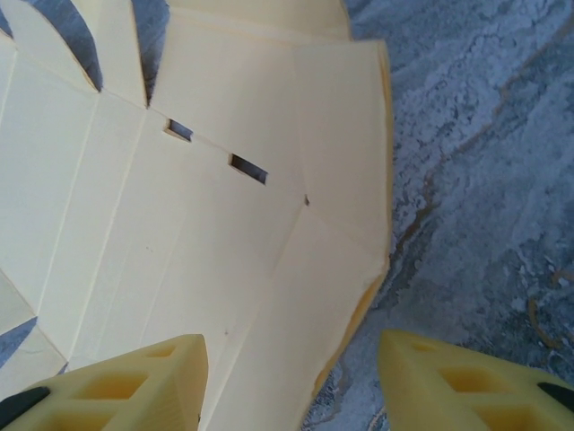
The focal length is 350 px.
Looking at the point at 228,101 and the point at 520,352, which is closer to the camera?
the point at 520,352

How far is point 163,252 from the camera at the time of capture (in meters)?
0.158

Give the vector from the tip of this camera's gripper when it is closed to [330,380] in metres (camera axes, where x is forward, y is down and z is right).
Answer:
(0.023, 0.020, 0.013)

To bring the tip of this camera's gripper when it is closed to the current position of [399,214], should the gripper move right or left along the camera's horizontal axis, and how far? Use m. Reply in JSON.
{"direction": "right", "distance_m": 0.033}

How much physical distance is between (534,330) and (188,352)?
0.086 meters

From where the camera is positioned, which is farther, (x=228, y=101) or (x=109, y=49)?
(x=109, y=49)

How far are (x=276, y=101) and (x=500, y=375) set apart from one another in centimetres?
10.4

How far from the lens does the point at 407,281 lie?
105 millimetres

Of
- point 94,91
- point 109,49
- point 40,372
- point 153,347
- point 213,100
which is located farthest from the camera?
point 40,372

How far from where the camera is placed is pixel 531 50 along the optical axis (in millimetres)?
90

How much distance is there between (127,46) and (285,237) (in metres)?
0.115

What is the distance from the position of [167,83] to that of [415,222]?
12.5cm

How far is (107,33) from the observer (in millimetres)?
158

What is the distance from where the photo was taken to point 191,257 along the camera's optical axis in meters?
0.150

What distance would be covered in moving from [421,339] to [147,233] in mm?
128

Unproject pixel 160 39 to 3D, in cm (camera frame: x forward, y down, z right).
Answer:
(16.2, -8.2, -5.9)

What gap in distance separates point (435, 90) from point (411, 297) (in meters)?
0.061

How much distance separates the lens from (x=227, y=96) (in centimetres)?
14.1

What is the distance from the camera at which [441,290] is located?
100mm

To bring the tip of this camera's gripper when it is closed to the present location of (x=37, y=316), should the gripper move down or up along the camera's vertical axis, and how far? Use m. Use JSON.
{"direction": "down", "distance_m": 0.027}

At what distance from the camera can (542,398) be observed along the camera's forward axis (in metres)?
0.059

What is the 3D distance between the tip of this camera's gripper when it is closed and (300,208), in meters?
0.045

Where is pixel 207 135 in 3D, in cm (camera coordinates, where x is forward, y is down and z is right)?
(14.6, -3.4, -3.4)

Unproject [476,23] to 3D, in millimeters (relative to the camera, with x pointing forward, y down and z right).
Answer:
(96, -53, 52)

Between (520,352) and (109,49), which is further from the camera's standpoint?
(109,49)

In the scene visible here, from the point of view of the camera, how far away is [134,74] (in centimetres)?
16.3

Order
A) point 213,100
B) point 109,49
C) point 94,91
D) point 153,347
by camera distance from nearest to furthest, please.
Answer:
point 153,347 < point 213,100 < point 109,49 < point 94,91
